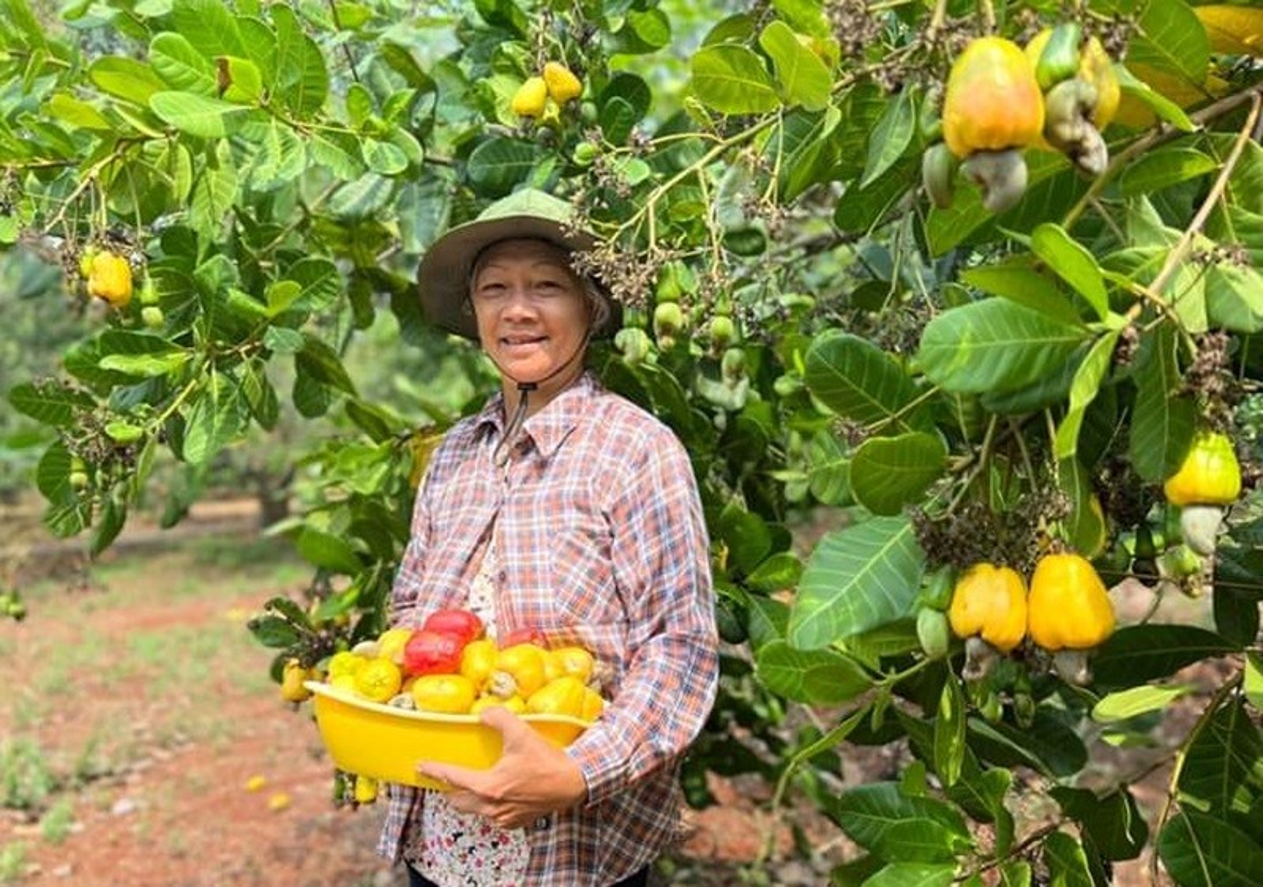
Tell me the distance from the viewpoint to the yellow plastic basin. Measure in feet.
=> Approximately 7.7 feet.
depth of the spot at pixel column 356, row 280
Measure in feet.
=> Approximately 10.8 feet.
Tell me how far into the scene the bucket hat near column 482, row 235 sits, measured from the camera. Measure in feet.
=> Approximately 8.6 feet.
how far away is the basket of fruit from the camera in this shot
Measure in feet.
=> Approximately 7.8 feet.
what is distance of the checked shirt sleeve near column 655, row 624 to the camera
Measure in feet.
=> Approximately 8.1 feet.
Which one is deeper in the image, the spot at pixel column 1194, row 267 or the spot at pixel column 1216, row 725?
=> The spot at pixel column 1216, row 725.
the camera and the plaid shirt more than 10 feet apart? Reply YES or NO.
=> NO.
Work out how far the plaid shirt near column 586, row 592 is from the basket of fruit near column 445, row 698. Measure in feet.
=> Approximately 0.8 feet.
